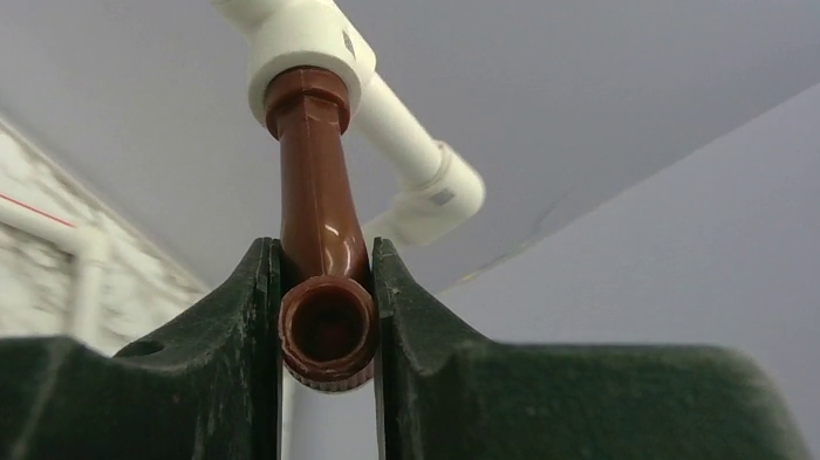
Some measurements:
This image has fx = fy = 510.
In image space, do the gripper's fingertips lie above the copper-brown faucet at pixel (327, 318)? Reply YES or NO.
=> YES
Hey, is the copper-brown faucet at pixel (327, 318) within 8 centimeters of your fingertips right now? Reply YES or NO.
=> YES
